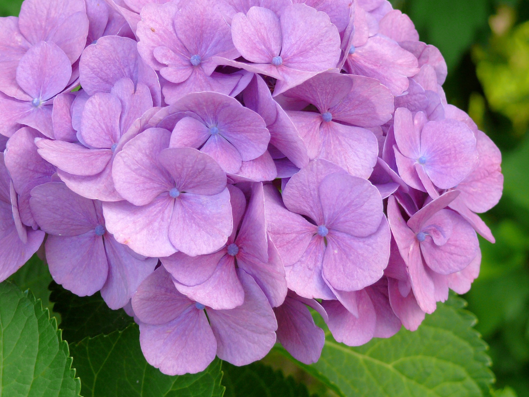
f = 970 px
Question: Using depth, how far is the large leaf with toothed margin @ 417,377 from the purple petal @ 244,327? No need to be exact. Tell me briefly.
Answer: ~5 inches

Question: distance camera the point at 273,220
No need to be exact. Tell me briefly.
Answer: About 12 inches.

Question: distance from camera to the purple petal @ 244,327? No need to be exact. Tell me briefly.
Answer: Approximately 12 inches.

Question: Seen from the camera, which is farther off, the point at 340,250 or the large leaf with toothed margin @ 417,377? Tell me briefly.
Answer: It would be the large leaf with toothed margin @ 417,377.

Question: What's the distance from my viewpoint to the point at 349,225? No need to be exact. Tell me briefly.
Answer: Roughly 12 inches.

